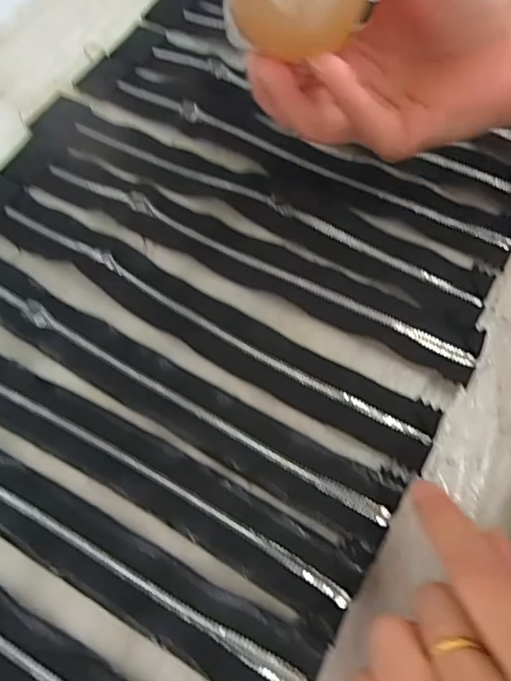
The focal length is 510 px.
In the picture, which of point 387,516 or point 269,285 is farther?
point 269,285

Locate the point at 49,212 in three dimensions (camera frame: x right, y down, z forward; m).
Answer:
(-0.121, -0.075, 0.300)

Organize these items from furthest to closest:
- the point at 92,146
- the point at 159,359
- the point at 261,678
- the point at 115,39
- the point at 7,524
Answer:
the point at 115,39 → the point at 92,146 → the point at 159,359 → the point at 7,524 → the point at 261,678

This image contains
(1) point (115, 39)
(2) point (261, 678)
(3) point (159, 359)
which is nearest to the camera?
(2) point (261, 678)

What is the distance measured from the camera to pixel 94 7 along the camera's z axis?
1.210 feet

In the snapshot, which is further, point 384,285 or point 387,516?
point 384,285

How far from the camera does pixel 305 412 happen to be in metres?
0.249

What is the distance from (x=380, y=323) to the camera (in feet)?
0.871

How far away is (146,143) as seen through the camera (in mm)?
323

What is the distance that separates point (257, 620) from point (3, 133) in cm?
31.6

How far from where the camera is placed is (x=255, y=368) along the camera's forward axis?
0.849ft

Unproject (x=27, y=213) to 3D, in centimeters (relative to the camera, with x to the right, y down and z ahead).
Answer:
(-13.4, -7.4, 29.8)

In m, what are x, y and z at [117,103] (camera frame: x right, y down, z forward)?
(-0.091, -0.157, 0.338)

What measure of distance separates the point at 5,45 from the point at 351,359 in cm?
32.6

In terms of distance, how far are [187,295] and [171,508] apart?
11.0 centimetres

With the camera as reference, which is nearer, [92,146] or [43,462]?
[43,462]

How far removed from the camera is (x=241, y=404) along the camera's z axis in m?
0.252

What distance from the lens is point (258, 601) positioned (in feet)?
0.703

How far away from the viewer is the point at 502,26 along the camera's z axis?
22.3 centimetres

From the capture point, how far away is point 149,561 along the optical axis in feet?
0.732

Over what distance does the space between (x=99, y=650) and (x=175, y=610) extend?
0.034m

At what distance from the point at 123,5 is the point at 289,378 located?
309 millimetres

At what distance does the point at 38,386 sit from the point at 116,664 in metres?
0.129
